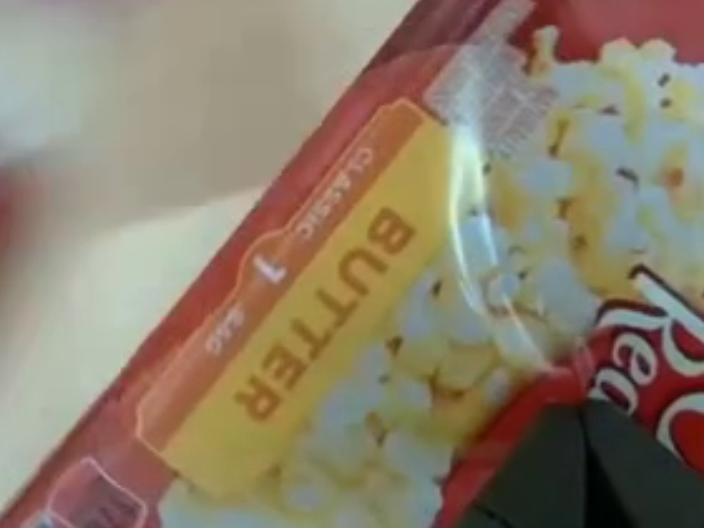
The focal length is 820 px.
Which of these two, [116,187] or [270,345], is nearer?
[270,345]

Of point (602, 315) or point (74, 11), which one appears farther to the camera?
point (74, 11)

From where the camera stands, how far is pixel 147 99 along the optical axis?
13.5 cm

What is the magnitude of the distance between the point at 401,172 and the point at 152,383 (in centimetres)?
4.3

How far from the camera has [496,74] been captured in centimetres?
10.6

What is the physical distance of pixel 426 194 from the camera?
10.5 cm

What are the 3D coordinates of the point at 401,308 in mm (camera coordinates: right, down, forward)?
(7, 6, 104)

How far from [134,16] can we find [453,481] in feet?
0.29

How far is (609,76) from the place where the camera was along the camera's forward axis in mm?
103

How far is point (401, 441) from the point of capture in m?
0.10

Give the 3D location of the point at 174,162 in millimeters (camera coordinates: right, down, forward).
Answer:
(-26, -16, 132)

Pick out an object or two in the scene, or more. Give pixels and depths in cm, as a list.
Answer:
- popcorn bag (634,323): 9.7 cm

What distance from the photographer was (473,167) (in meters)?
0.10

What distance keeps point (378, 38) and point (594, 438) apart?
0.230ft

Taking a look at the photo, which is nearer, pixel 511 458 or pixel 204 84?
pixel 511 458

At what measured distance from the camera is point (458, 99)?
0.11 m

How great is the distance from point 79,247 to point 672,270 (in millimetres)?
90

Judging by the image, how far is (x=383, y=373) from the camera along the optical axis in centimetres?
10.4
